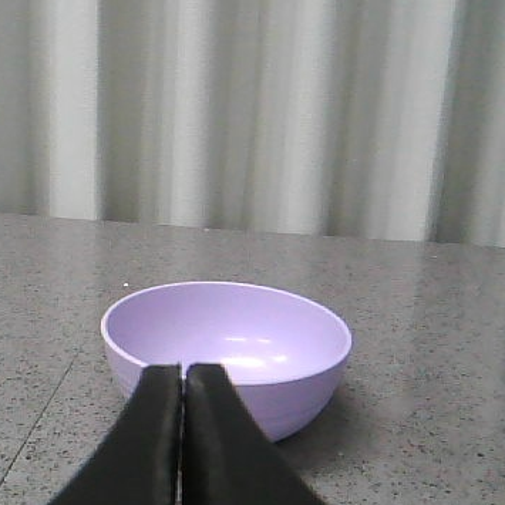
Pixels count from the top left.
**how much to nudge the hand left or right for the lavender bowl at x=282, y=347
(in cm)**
Approximately 6.0 cm to the right.

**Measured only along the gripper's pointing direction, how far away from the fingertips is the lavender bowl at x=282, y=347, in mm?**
I'd say 265 mm.

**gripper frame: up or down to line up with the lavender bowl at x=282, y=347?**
It's down in the gripper's frame.

